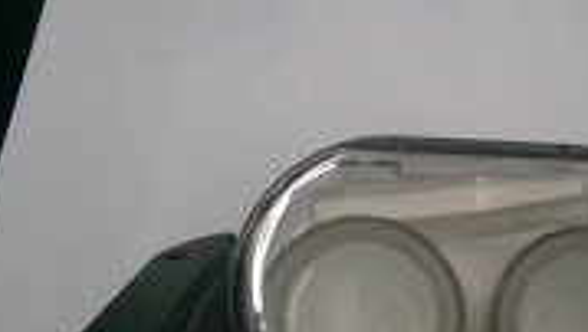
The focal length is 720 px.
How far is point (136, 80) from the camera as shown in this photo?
0.570 feet

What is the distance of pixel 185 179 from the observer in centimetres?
16.1

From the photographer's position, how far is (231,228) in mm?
155

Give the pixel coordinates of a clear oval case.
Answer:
[477,313]

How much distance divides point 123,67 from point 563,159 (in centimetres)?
11.8

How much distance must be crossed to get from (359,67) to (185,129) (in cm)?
4.2

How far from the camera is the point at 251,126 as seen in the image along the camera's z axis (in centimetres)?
16.6

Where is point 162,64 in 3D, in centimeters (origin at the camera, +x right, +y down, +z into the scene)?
(-2.9, -2.3, 17.5)

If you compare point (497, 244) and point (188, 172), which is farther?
point (188, 172)

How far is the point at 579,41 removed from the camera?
17.0 cm

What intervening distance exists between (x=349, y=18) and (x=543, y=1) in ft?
0.160

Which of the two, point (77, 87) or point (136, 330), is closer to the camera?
point (136, 330)

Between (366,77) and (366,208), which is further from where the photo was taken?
(366,77)

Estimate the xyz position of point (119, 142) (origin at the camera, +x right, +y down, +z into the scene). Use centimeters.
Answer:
(-3.7, -0.5, 16.7)

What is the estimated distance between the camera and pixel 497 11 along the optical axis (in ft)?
0.575

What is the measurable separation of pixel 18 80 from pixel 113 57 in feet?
0.359

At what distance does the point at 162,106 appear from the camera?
0.558ft

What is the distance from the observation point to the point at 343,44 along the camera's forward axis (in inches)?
6.86
